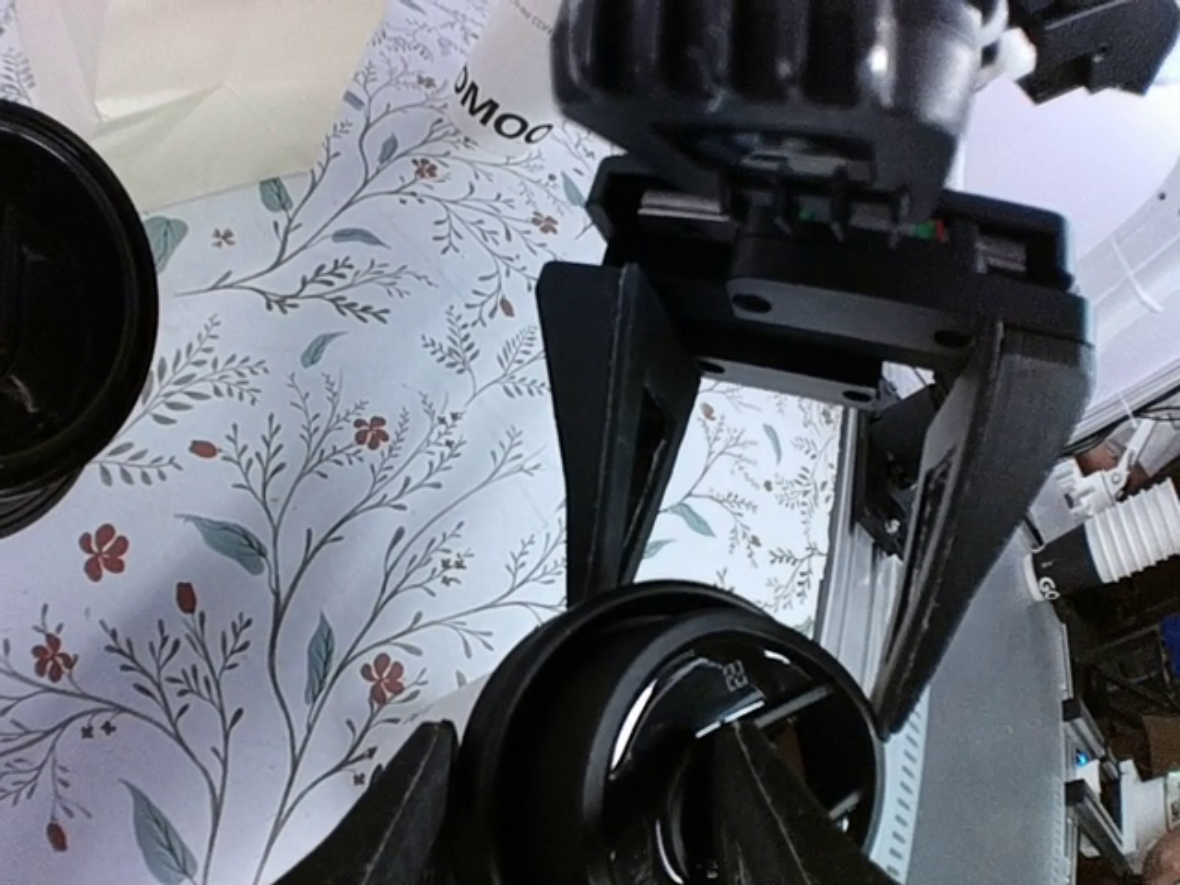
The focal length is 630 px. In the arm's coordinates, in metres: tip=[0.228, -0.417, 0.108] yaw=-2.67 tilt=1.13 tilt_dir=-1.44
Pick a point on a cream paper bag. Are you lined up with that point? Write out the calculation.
Cream paper bag: at (203, 96)
Going straight down, the gripper lands at: (586, 751)
Gap right in the picture ≈ -0.126 m
Gap up in the picture ≈ 0.184 m
Picture right, in the arm's axes = (cos(yaw), sin(yaw)) = (cos(-2.67), sin(-2.67)) = (-0.891, -0.454)
Picture up, in the arm's axes = (-sin(yaw), cos(yaw)) = (0.454, -0.891)
Move = gap right × picture right + gap up × picture up = -0.126 × (-0.891, -0.454) + 0.184 × (0.454, -0.891) = (0.196, -0.107) m
Goal = tip + move = (0.228, -0.417) + (0.196, -0.107) = (0.424, -0.524) m
Length of the move = √(0.196² + (-0.107)²) = 0.223 m
Lined up (within 0.02 m)? 0.223 ≥ 0.02, so no
